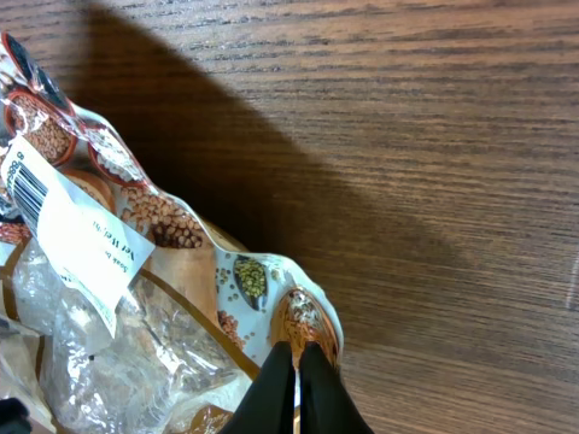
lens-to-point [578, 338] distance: 9.9 cm
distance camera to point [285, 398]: 6.7 cm
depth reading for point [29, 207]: 10.6 cm
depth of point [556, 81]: 7.6 cm
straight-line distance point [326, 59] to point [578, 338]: 9.5 cm
